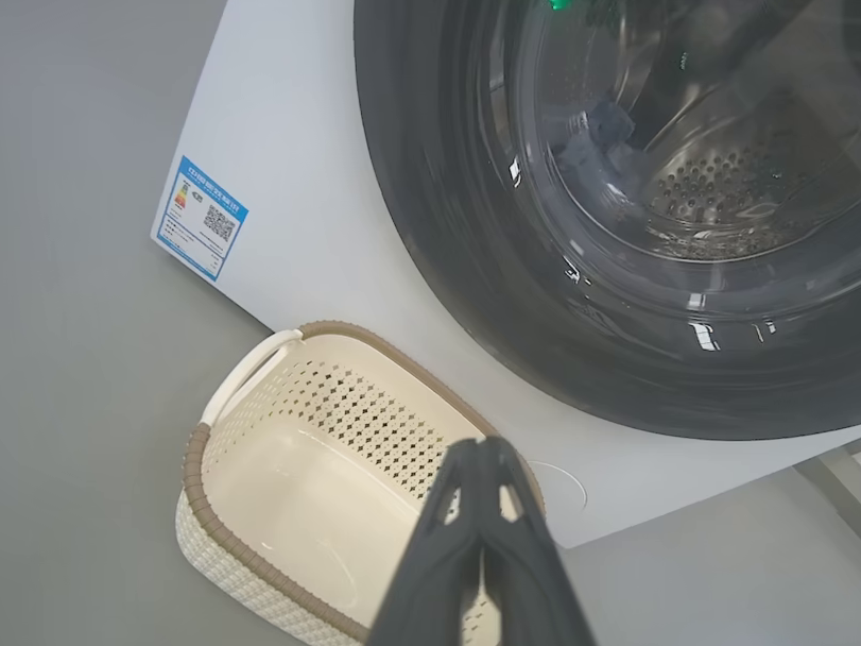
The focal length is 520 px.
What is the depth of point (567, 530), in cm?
60.4
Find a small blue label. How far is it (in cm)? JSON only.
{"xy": [205, 214], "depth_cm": 44.0}
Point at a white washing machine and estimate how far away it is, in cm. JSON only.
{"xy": [772, 208], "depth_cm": 36.2}
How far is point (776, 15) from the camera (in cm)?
30.1
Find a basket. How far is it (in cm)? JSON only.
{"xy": [328, 428], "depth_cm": 51.1}
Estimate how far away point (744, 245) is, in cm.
37.9
